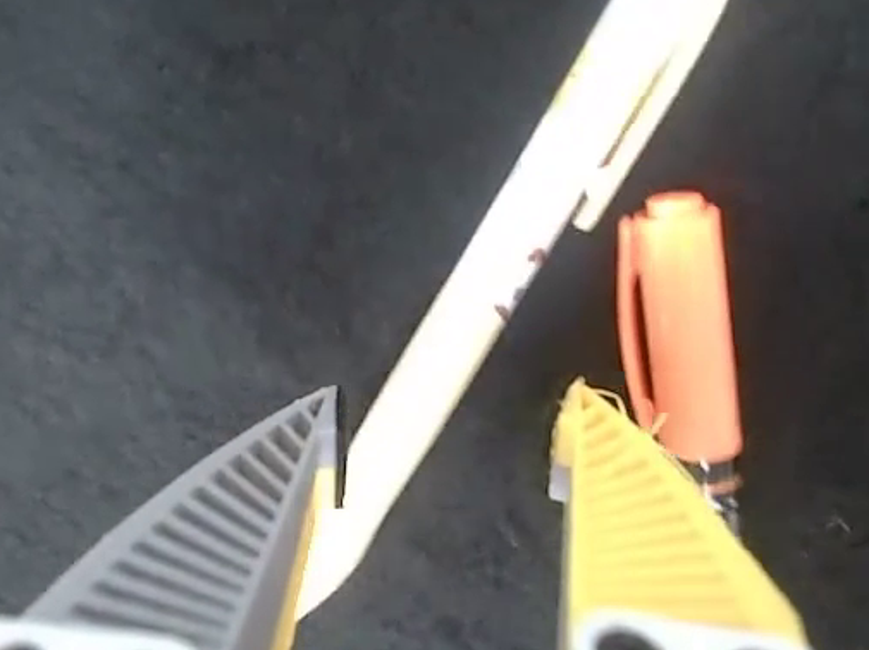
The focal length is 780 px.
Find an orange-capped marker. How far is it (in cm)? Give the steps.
Position in the image: (680, 322)
Endpoints: (662, 193), (688, 468)
Size in the image = √((688 - 662)² + (468 - 193)²) = 276 px
Actual size ≈ 5.0 cm
Depth = focal length × actual size / size in the image = 780 × 5.0 / 276 = 14.1 cm
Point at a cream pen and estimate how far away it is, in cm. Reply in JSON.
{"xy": [542, 210], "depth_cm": 13.4}
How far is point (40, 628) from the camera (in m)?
0.074
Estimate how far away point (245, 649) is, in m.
0.080
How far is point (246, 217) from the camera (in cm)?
13.9
